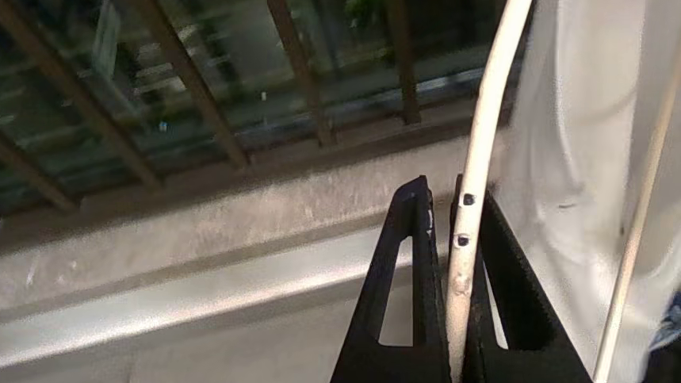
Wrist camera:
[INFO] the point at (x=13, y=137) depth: 26.9 inches
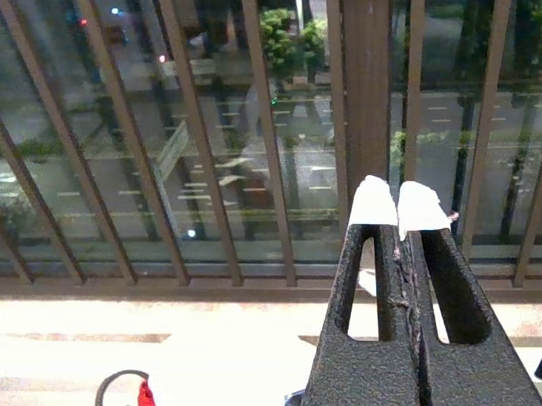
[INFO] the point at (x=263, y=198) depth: 39.5 inches
